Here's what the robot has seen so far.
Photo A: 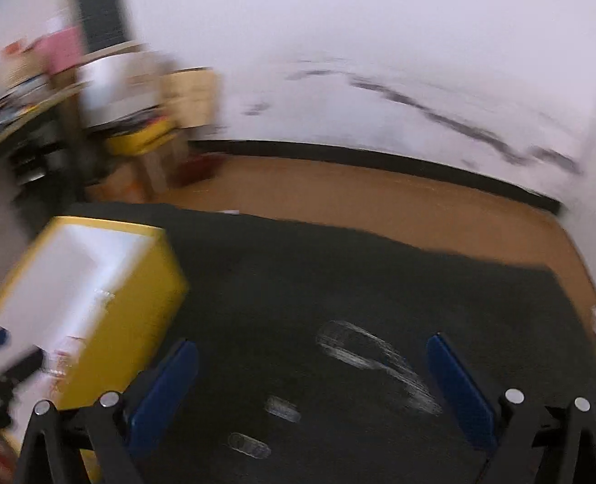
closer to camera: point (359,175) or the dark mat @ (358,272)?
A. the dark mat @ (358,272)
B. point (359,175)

A

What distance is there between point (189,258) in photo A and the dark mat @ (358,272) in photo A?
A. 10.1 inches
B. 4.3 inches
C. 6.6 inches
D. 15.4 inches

A

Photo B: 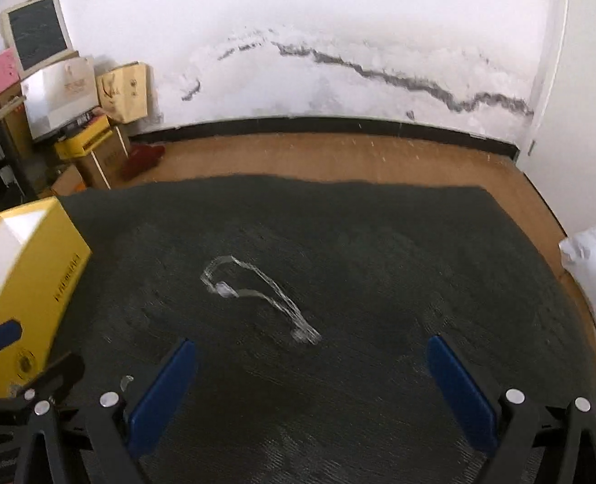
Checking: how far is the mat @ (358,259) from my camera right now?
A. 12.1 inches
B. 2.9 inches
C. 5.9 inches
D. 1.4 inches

A

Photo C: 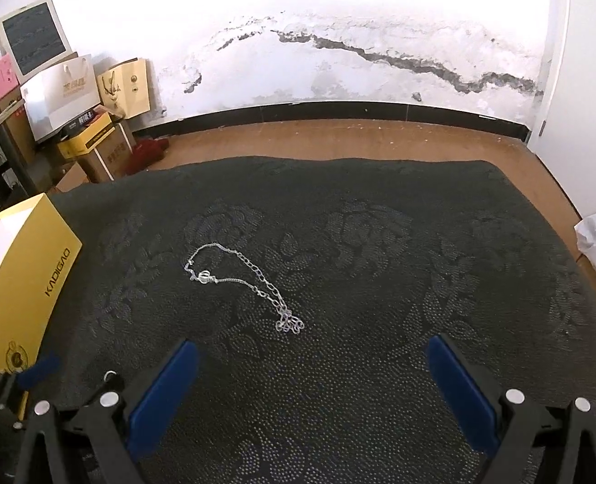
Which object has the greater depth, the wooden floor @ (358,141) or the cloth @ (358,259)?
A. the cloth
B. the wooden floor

B

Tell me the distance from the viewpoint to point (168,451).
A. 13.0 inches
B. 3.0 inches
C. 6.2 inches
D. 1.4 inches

C

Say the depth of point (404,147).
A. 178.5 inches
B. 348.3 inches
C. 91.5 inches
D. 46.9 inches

D

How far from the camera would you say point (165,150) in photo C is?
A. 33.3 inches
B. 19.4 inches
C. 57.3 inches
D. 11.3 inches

C

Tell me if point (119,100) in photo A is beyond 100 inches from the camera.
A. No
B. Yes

A

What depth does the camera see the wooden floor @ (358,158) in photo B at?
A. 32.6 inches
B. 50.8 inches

B

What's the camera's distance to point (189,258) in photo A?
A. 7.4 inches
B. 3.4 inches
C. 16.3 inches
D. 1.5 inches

C

